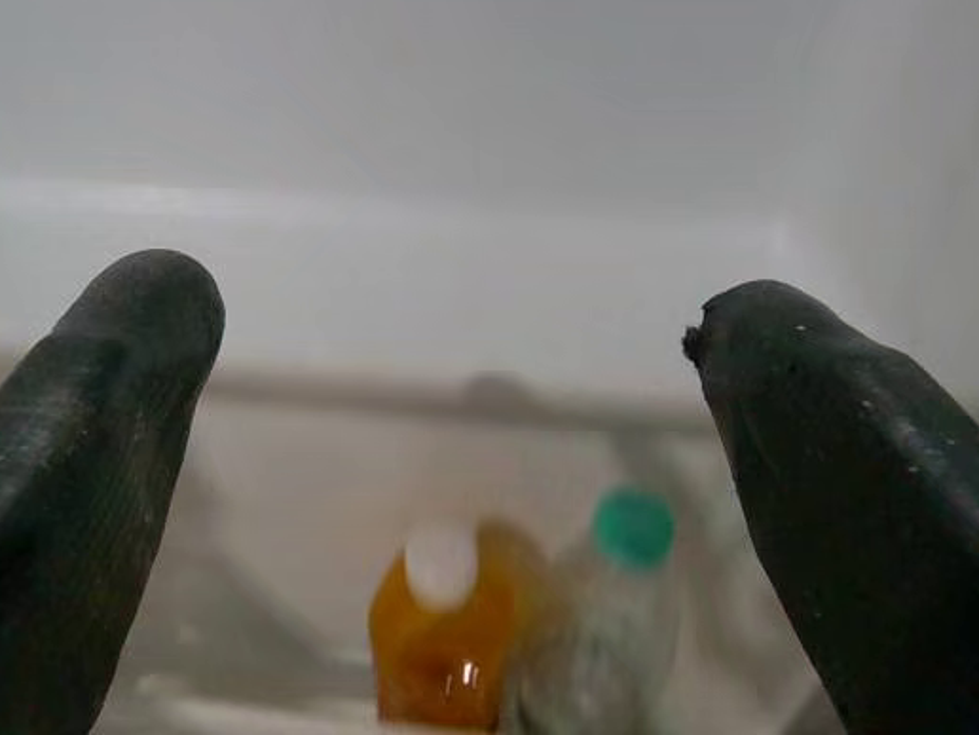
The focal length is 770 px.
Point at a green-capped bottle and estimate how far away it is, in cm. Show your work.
Pixel: (611, 610)
Edge pixels: (553, 604), (677, 639)
Span in the image = √((677 − 553)² + (639 − 604)²) = 129 px
Physical span ≈ 4.7 cm
Depth = focal length × physical span ÷ span in the image = 770 × 4.7 ÷ 129 = 28.1 cm
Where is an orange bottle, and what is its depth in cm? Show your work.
Pixel: (441, 621)
Edge pixels: (374, 594), (511, 647)
Span in the image = √((511 − 374)² + (647 − 594)²) = 147 px
Physical span ≈ 5.9 cm
Depth = focal length × physical span ÷ span in the image = 770 × 5.9 ÷ 147 = 30.9 cm
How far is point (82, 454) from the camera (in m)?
0.064
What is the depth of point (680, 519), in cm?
25.4
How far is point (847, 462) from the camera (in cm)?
7.0
